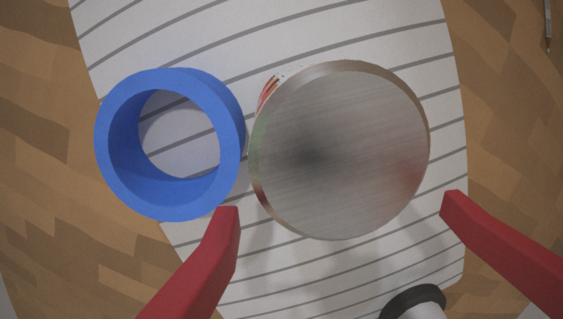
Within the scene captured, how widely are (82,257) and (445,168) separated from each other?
15.36 inches

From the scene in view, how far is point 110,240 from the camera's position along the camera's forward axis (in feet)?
0.757

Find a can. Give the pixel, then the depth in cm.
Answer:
(336, 148), 9.5 cm

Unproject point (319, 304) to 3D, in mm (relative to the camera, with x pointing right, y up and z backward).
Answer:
(42, -159, -270)

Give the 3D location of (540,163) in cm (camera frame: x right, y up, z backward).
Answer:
(32.1, -0.5, -23.3)

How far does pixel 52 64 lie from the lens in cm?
17.1

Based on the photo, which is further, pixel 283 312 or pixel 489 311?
pixel 489 311

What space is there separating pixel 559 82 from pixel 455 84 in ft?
0.614

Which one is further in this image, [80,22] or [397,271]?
[397,271]

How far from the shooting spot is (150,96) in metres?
0.188

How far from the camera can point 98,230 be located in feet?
0.743

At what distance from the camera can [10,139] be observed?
0.617ft

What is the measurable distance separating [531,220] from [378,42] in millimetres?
334

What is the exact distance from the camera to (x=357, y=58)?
189 mm

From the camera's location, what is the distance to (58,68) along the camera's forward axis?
0.173 metres

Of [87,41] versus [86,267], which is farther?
[86,267]

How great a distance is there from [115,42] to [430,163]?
11.13 inches

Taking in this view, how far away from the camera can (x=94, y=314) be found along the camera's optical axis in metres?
0.272
